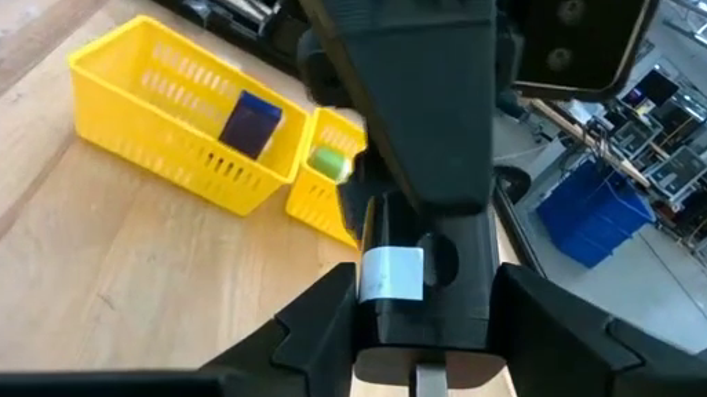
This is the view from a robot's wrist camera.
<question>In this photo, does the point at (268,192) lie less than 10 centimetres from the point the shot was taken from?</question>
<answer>no</answer>
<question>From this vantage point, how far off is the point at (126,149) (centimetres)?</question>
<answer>approx. 31.0 centimetres</answer>
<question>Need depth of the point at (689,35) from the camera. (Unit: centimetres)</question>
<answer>approx. 432.5 centimetres</answer>
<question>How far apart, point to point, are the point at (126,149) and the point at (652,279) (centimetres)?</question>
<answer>approx. 453.4 centimetres</answer>
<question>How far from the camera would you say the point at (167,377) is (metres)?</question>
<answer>approx. 0.036 metres</answer>
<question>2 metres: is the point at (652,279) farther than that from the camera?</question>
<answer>yes</answer>
